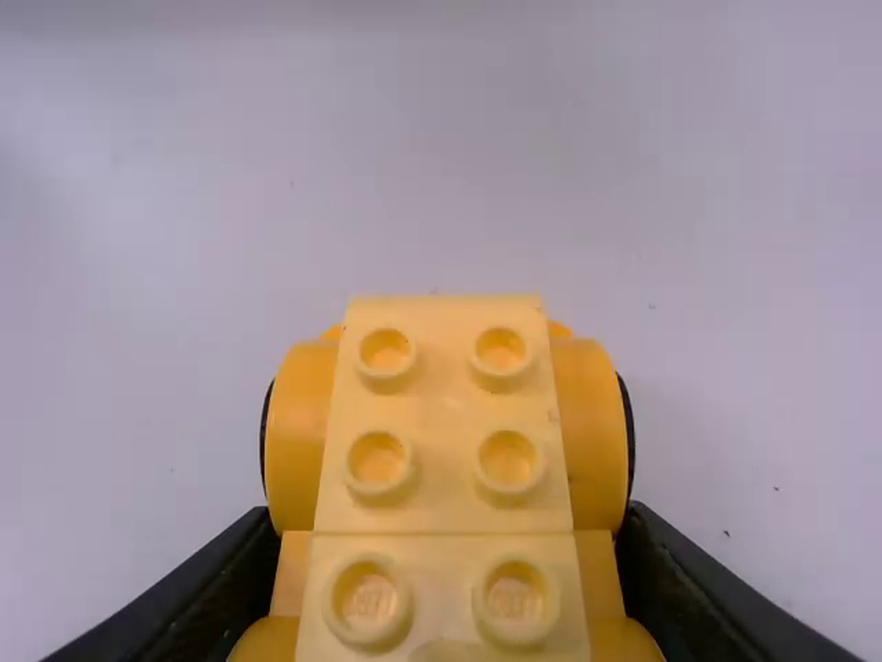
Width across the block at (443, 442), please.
My estimate is 3.0 centimetres.

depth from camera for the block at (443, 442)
The block at (443, 442) sits about 6.9 centimetres away.

